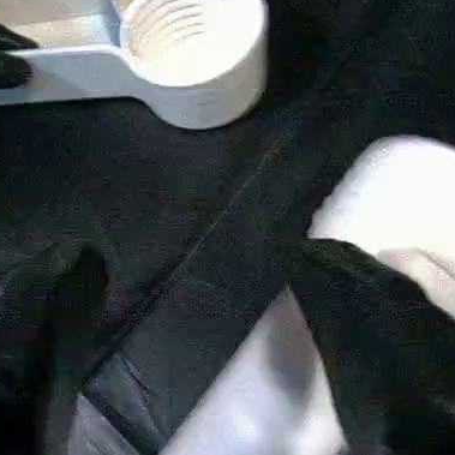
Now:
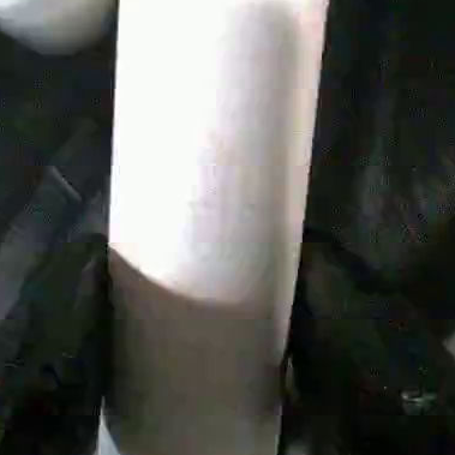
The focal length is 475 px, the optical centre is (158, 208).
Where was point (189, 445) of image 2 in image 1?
out of view
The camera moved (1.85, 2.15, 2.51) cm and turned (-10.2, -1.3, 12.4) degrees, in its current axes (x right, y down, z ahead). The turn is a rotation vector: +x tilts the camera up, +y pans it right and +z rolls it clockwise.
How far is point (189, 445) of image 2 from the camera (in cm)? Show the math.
Match in image 1: out of view, so can't triangulate
Estimated depth ≈ 8.8 cm
